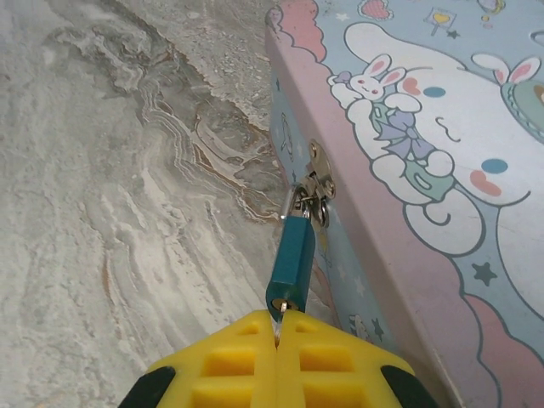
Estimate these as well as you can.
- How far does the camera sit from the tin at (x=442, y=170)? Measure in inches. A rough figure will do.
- Approximately 4 in.
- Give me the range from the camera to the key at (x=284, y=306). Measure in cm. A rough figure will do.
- I'd estimate 9 cm.
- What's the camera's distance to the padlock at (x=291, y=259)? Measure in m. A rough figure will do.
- That's 0.10 m.
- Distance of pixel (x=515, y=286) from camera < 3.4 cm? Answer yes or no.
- No
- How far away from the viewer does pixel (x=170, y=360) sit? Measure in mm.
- It's about 67 mm away.
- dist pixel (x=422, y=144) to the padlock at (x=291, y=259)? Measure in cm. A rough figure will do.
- About 5 cm, straight-line.
